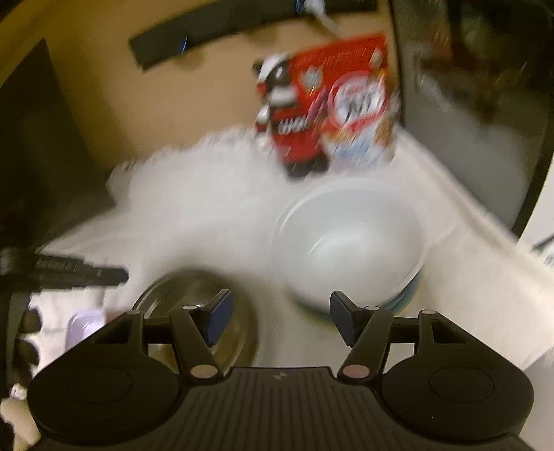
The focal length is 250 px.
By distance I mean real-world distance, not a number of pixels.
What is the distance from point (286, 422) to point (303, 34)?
564 mm

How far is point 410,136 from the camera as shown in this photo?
461 mm

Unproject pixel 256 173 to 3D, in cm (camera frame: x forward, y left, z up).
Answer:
(52.6, 5.1, 12.0)

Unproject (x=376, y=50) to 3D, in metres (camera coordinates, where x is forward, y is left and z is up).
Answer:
(0.359, -0.171, 0.325)

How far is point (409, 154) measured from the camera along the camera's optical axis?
1.507 feet

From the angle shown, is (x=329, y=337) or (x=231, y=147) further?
(x=231, y=147)

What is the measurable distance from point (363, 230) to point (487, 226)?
18.9 cm

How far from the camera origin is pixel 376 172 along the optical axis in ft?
1.485

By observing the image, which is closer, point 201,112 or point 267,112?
point 267,112

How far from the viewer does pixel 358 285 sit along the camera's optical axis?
27.8 centimetres

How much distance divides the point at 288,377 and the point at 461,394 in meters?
0.043

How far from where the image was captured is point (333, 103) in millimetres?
383

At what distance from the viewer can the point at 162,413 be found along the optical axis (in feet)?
0.128

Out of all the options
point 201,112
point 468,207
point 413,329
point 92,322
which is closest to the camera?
point 413,329

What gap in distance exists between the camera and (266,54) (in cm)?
42.8

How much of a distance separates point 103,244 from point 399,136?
669 millimetres

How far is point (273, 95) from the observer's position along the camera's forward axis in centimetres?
38.4

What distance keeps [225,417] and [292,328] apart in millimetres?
270

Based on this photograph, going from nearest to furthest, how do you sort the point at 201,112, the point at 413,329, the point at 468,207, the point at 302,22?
the point at 413,329, the point at 468,207, the point at 302,22, the point at 201,112

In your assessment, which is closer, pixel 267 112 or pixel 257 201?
pixel 267 112

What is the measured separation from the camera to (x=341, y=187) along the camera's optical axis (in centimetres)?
27.3

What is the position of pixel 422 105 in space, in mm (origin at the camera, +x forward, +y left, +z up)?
(393, -265, 237)

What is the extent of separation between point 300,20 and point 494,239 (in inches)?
20.00
